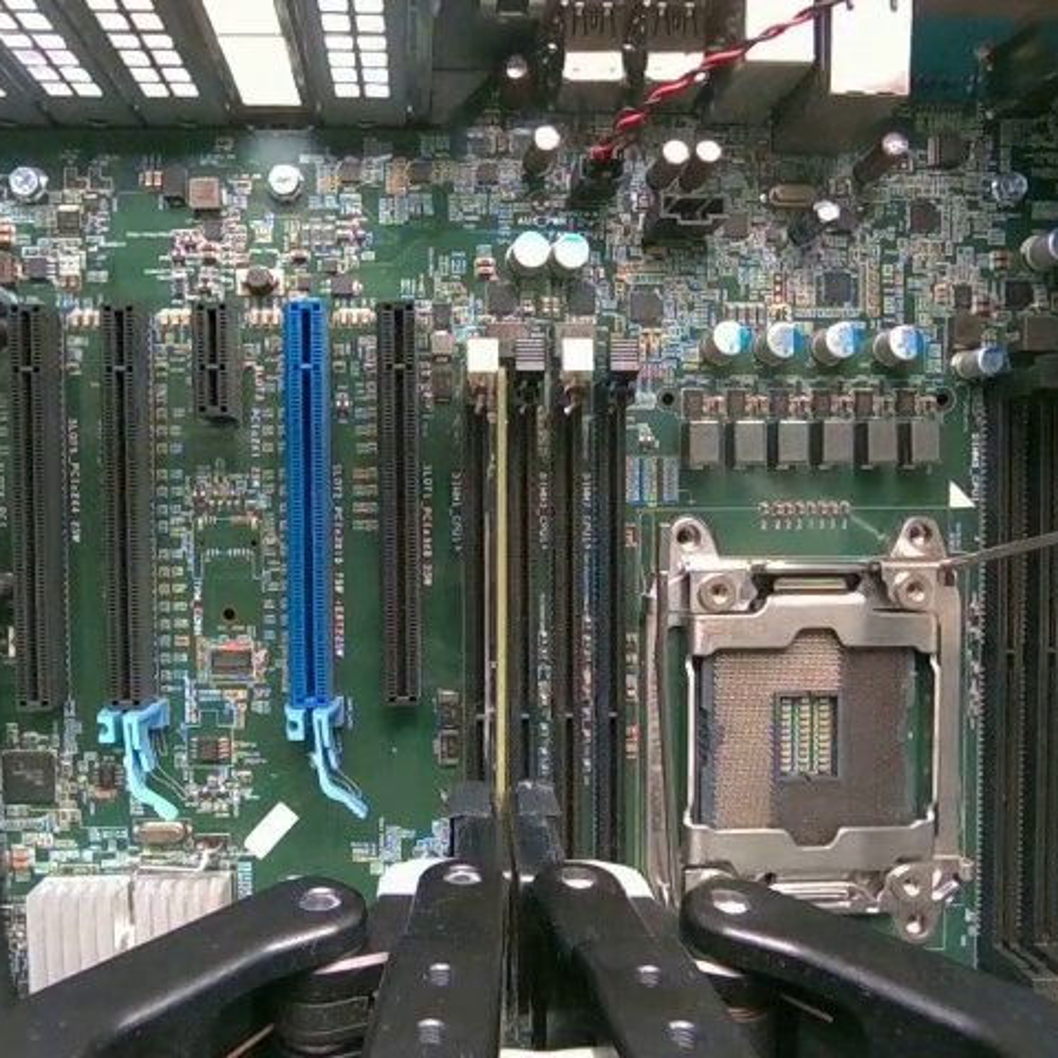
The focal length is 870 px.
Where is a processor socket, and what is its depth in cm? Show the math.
Position in the image: (803, 728)
Edges: (650, 728), (958, 731)
Size in the image = √((958 - 650)² + (731 - 728)²) = 308 px
Real size ≈ 7.5 cm
Depth = focal length × real size / size in the image = 870 × 7.5 / 308 = 21.2 cm
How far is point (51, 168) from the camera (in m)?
0.197
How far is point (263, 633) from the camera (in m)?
0.202
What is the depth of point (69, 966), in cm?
19.3
